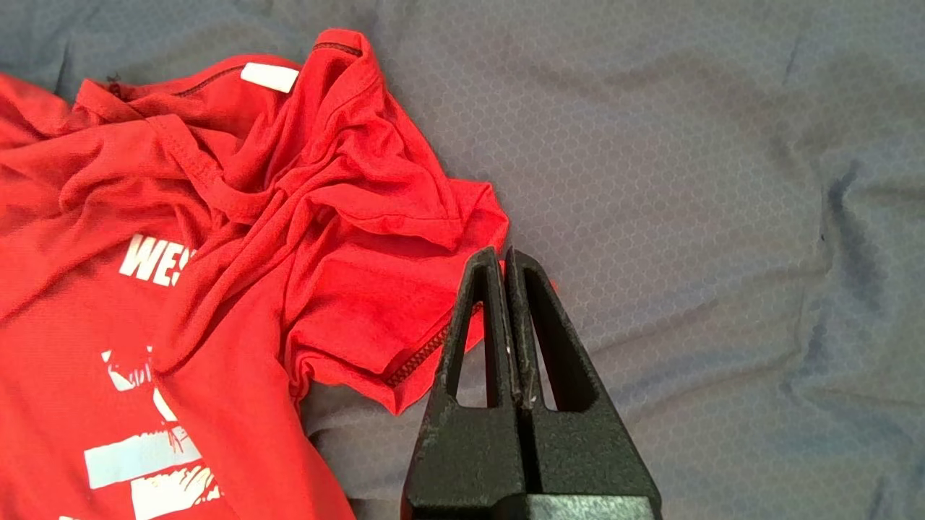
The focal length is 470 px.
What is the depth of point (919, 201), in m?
0.259
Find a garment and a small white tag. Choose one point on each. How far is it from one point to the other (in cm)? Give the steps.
Garment: pixel (233, 183), depth ≈ 25.9 cm
Small white tag: pixel (271, 76), depth ≈ 27.6 cm
Difference in the image plane ≈ 6.8 cm
Depth difference = 27.6 - 25.9 = 1.7 cm
Total distance = √(difference in the image plane² + depth difference²) = √(6.8² + 1.7²) = 7.0 cm
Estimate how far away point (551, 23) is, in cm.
28.1
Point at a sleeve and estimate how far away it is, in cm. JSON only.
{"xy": [367, 333], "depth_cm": 25.7}
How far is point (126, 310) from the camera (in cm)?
27.5
